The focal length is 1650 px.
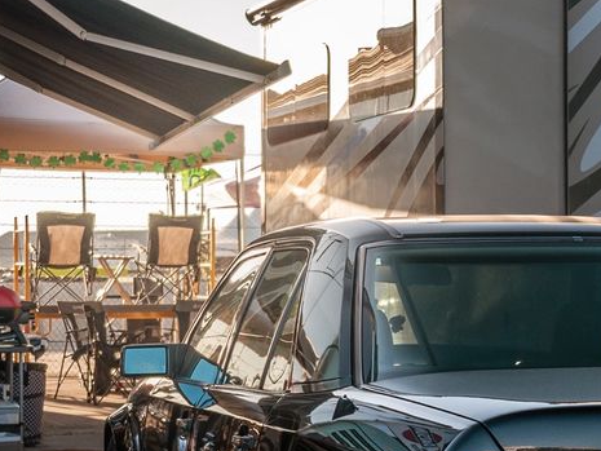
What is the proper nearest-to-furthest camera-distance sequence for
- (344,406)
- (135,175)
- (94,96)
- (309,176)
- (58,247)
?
(344,406)
(309,176)
(94,96)
(58,247)
(135,175)

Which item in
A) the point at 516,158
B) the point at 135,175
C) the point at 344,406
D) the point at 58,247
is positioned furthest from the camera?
the point at 135,175

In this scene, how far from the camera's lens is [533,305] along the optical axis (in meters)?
4.11

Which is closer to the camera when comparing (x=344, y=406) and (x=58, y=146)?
(x=344, y=406)

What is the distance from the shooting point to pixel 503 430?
10.6ft

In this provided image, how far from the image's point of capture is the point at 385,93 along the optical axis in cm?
1051

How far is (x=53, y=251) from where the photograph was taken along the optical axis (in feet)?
57.5

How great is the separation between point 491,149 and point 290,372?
218 inches

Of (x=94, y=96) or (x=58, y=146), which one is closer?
(x=94, y=96)

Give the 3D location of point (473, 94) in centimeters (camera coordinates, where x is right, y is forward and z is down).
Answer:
(101, 962, -76)

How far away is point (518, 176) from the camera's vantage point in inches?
380

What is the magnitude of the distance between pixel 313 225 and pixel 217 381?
0.56 meters

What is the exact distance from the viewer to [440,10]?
31.8 feet

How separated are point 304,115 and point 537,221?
771 centimetres

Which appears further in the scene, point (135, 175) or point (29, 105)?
point (135, 175)

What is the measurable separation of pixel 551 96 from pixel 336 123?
82.9 inches

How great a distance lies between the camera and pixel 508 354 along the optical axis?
156 inches

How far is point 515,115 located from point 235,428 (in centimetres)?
552

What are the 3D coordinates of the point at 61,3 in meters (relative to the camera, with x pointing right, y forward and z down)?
(-1.52, 11.00, -1.43)

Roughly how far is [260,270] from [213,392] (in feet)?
1.56

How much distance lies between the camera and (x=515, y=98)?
969cm

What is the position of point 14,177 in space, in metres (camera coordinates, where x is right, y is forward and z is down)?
(-3.97, 23.89, -0.66)

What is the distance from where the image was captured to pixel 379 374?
3901 mm
